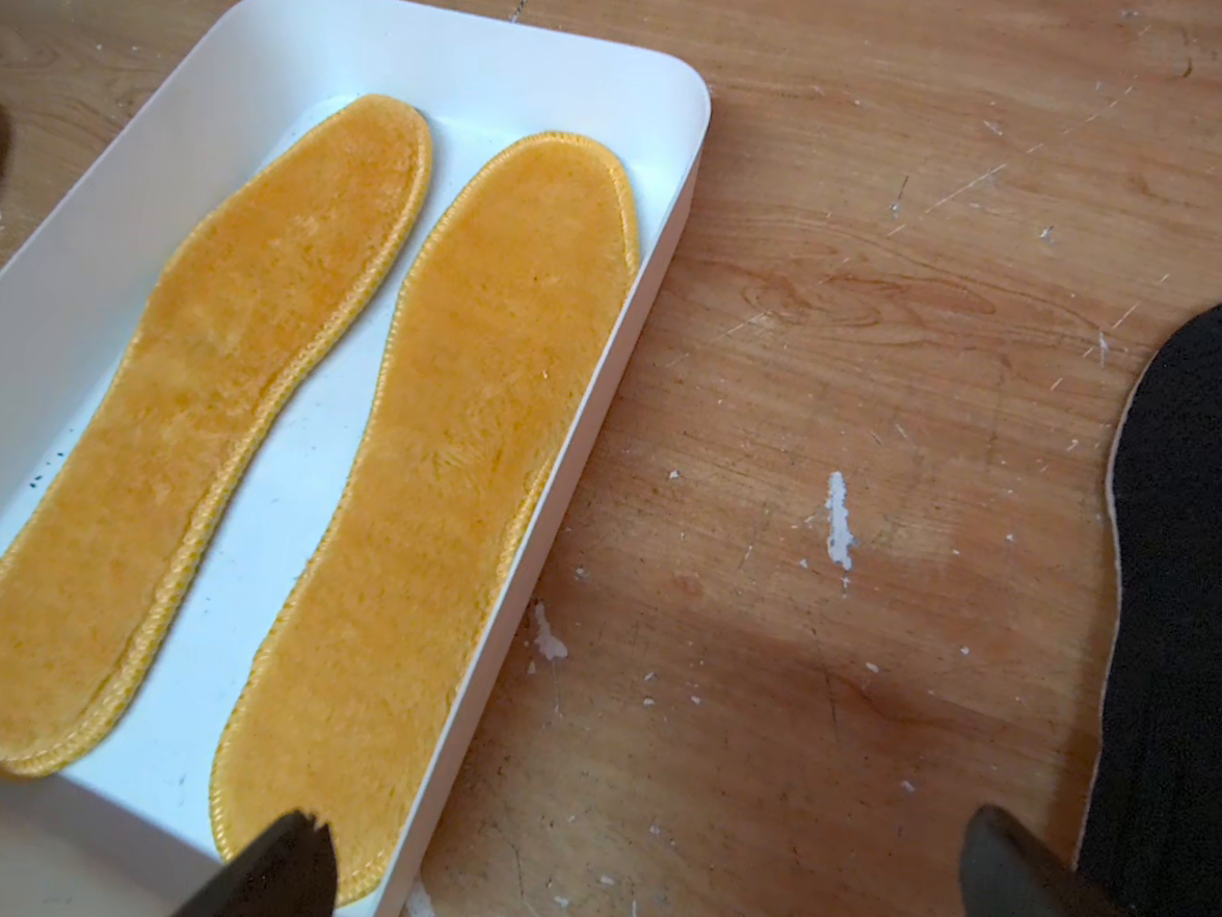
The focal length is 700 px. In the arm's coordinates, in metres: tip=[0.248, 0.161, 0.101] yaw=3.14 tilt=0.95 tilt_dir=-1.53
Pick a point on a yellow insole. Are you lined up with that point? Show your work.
Yellow insole: pixel (276, 271)
Where the gripper would land if it went straight down: (665, 847)
Offset right in the picture ≈ -0.131 m
Offset up in the picture ≈ 0.163 m
Picture right, in the arm's axes = (cos(yaw), sin(yaw)) = (cos(3.14), sin(3.14)) = (-1.000, 0.002)
Picture up, in the arm's axes = (-sin(yaw), cos(yaw)) = (-0.002, -1.000)
Move = offset right * picture right + offset up * picture up = -0.131 * (-1.000, 0.002) + 0.163 * (-0.002, -1.000) = (0.131, -0.163) m
Target = tip + move = (0.248, 0.161) + (0.131, -0.163) = (0.379, -0.002) m
Length of the move = sqrt(0.131^2 + (-0.163)^2) = 0.209 m
Lined up (within 0.02 m)? 0.209 >= 0.02, so no
